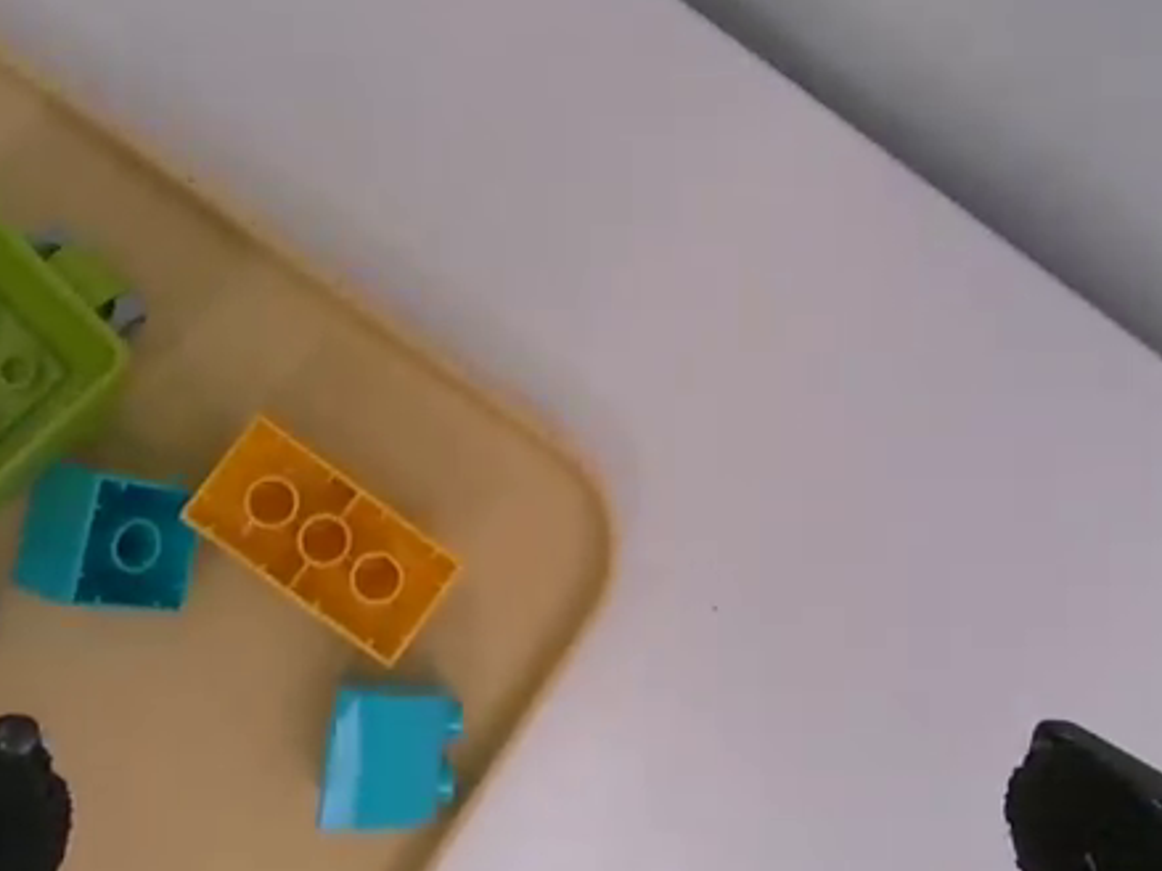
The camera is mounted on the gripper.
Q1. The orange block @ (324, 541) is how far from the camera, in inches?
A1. Roughly 10.3 inches from the viewpoint.

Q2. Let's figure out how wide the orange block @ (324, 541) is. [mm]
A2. I'd put it at 33 millimetres.

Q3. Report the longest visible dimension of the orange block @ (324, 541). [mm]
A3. Roughly 65 millimetres.

